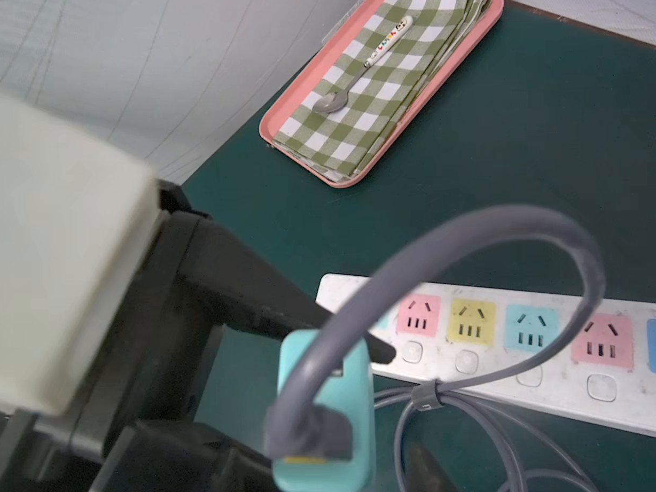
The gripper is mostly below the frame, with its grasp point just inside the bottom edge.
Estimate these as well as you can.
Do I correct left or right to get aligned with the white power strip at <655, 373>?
Right.
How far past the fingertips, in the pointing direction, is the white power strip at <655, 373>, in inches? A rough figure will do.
5in.
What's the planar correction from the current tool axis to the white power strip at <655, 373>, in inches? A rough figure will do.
9in right, then 3in down.
